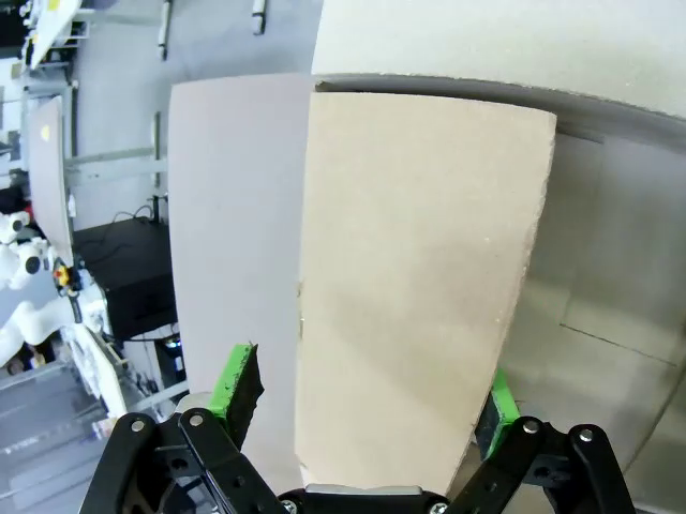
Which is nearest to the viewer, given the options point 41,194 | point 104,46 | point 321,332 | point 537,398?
point 321,332

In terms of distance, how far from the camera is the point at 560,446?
89 millimetres

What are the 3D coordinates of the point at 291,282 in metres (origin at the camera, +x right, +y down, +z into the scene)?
(-0.050, 0.018, 0.369)

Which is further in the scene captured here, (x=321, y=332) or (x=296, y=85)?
(x=296, y=85)

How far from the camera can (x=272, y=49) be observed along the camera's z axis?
4.631 ft

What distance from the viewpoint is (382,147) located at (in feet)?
0.453

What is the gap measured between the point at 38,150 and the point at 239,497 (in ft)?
6.757

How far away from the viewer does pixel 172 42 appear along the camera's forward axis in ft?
6.186

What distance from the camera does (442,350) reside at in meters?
0.129

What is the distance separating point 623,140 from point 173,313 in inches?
68.93

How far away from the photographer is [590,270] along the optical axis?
0.199 meters

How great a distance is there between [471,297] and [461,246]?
0.053 ft

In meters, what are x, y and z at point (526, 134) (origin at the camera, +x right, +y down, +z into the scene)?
(0.052, -0.037, 0.099)

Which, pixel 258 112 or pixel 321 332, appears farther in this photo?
pixel 258 112

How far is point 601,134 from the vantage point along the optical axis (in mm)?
172

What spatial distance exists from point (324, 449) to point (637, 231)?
0.225 metres

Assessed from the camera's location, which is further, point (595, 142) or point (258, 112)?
point (258, 112)

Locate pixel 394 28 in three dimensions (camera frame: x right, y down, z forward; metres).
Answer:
(0.019, -0.086, 0.124)

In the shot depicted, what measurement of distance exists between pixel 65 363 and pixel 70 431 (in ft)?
3.546

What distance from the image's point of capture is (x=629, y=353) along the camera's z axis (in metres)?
0.189

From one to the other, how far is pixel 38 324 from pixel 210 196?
137.0 cm

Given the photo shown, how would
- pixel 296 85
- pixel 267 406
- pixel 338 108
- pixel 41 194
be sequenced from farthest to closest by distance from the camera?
pixel 41 194 > pixel 267 406 > pixel 296 85 > pixel 338 108

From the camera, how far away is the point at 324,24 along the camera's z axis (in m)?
0.142
